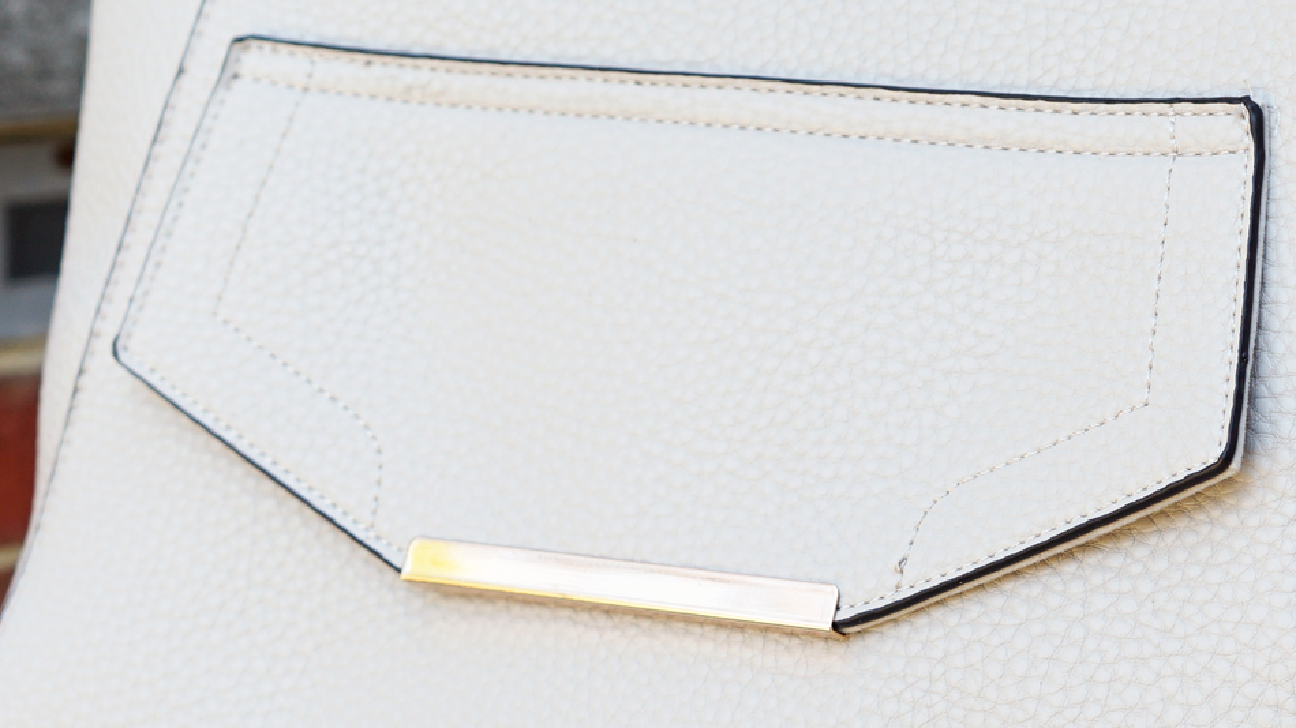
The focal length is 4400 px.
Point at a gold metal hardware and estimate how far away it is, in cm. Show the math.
Location: (622, 585)
Edges: (407, 558), (836, 610)
Apparent span = sqrt((836 - 407)^2 + (610 - 558)^2) = 432 px
Real span: about 8.2 cm
Distance = focal length * real span / apparent span = 4400 * 8.2 / 432 = 83.5 cm
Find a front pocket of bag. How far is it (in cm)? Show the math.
Location: (700, 316)
Edges: (138, 296), (1243, 337)
Apparent span = sqrt((1243 - 138)^2 + (337 - 296)^2) = 1106 px
Real span: about 21.0 cm
Distance = focal length * real span / apparent span = 4400 * 21.0 / 1106 = 83.5 cm
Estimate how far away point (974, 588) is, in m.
0.82
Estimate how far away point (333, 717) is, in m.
0.86
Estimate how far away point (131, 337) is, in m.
0.88
